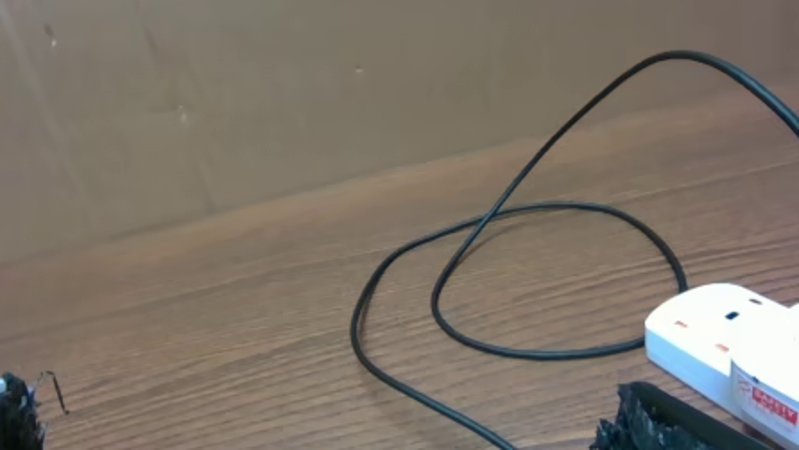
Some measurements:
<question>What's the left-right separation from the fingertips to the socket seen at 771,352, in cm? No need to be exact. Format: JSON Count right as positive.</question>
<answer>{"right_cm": 18}</answer>
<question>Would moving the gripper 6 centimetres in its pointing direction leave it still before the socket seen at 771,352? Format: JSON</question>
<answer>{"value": true}</answer>
